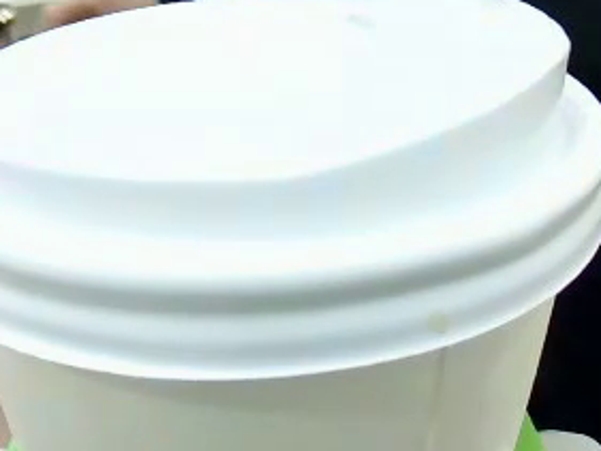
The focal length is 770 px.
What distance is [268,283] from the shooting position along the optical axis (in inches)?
2.52

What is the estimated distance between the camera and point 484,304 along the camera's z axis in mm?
70

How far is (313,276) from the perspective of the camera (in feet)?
0.21

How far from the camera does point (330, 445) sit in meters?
0.08

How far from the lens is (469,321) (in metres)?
0.07

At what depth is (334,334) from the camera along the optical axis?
6.6 cm
